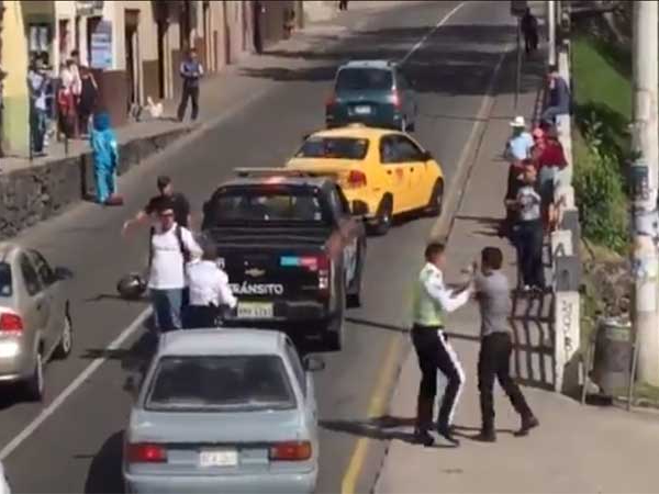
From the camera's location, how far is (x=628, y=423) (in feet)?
64.2

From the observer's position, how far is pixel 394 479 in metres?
17.3

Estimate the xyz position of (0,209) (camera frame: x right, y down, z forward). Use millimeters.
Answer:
(-5189, -598, 31887)

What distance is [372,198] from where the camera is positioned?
2955 cm

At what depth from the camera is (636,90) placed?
22185 mm

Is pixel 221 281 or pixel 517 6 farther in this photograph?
pixel 517 6

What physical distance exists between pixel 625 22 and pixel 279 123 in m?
22.7

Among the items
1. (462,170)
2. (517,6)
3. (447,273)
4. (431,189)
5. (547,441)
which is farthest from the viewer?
(517,6)

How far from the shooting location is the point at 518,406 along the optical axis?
727 inches

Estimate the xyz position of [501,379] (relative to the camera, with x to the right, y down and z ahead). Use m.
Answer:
(1.55, 1.19, 18.26)

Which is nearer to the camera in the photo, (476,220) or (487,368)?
(487,368)

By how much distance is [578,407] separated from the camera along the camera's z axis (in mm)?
20088

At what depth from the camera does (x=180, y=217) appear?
22.0 metres

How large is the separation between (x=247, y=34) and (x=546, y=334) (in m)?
51.6

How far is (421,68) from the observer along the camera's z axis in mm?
60355

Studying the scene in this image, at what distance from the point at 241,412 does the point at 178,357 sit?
2.32 feet

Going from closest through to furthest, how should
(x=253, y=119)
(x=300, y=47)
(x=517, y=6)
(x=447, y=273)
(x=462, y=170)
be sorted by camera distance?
(x=447, y=273) → (x=462, y=170) → (x=253, y=119) → (x=517, y=6) → (x=300, y=47)

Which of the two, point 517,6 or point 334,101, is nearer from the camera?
point 334,101

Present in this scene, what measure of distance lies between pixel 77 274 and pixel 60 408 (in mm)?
8177

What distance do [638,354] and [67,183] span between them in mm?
16044

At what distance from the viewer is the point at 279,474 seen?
588 inches

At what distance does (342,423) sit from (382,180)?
1087 centimetres

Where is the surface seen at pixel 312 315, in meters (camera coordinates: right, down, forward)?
(-0.18, 0.73, 21.47)
